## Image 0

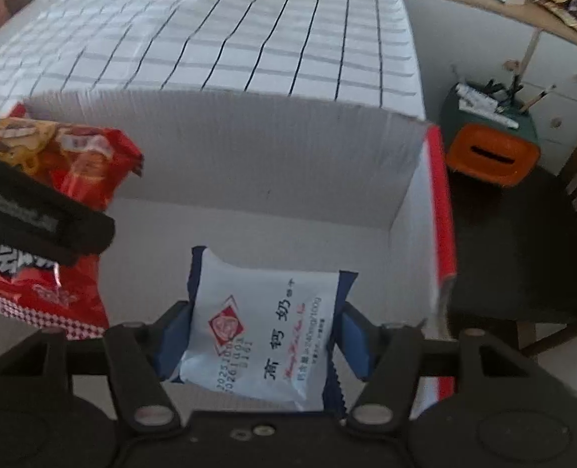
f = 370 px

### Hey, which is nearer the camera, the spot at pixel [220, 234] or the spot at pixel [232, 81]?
The spot at pixel [220, 234].

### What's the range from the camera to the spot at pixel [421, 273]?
About 17.6 centimetres.

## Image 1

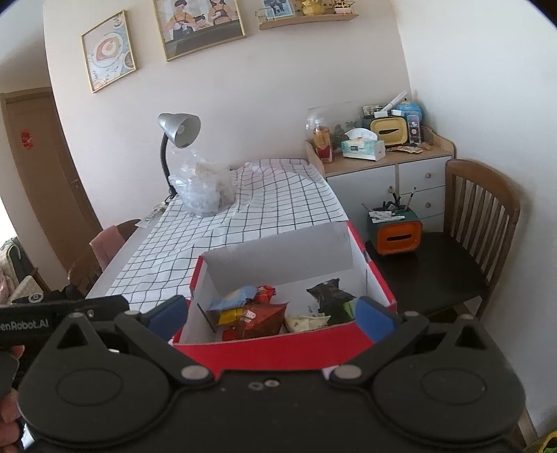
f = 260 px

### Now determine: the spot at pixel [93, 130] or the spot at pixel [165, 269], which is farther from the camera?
The spot at pixel [93, 130].

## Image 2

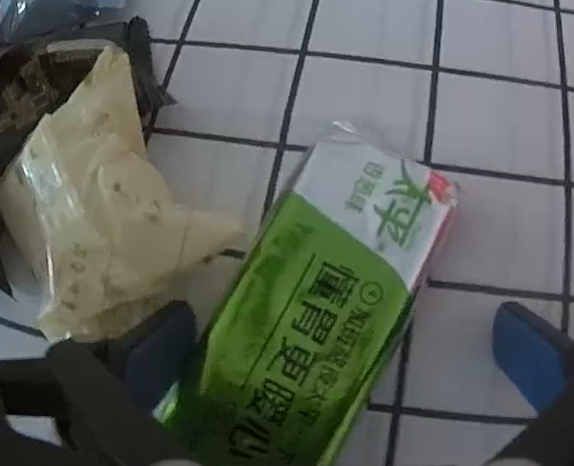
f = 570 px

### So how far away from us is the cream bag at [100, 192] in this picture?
About 14.3 centimetres.

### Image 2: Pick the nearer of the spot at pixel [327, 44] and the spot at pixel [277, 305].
The spot at pixel [277, 305].

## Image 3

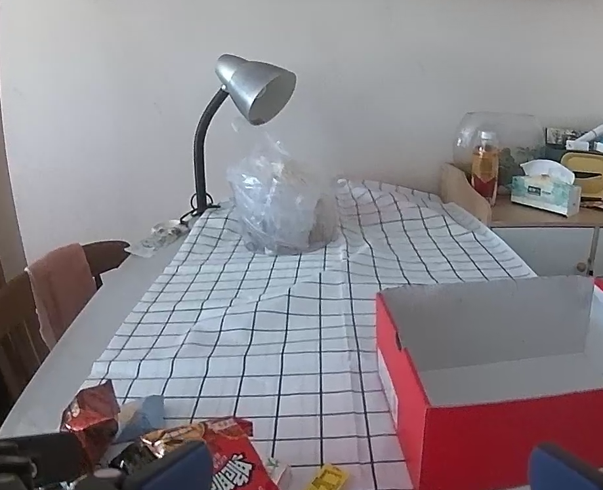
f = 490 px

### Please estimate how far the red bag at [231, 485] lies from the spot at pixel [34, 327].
About 83.4 centimetres.

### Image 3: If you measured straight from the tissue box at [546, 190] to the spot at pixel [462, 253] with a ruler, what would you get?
About 35.9 centimetres.

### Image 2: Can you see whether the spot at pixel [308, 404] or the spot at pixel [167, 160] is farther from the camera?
The spot at pixel [167, 160].

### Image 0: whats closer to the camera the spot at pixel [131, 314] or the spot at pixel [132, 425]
The spot at pixel [132, 425].

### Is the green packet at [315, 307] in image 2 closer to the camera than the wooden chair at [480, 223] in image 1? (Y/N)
Y.

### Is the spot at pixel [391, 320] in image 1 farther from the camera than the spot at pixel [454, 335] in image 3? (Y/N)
N.

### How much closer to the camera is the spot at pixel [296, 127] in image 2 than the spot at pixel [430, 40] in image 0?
40.8 centimetres.

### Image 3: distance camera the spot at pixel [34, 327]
About 97.6 centimetres.

